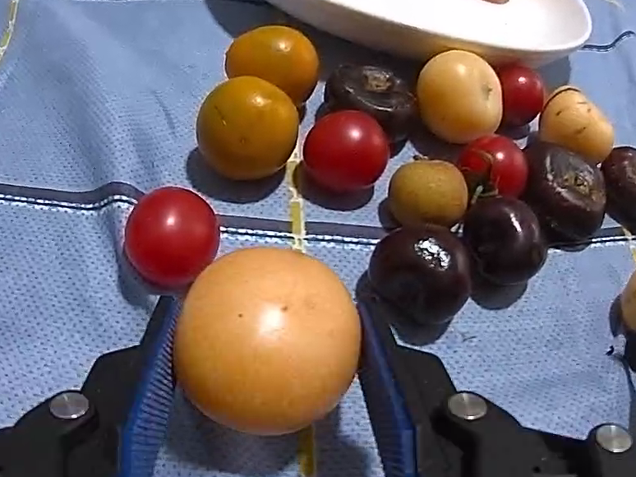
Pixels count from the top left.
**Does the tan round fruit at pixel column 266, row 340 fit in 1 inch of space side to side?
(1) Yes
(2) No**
(2)

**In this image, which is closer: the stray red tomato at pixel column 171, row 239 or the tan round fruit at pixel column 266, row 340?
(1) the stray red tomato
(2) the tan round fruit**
(2)

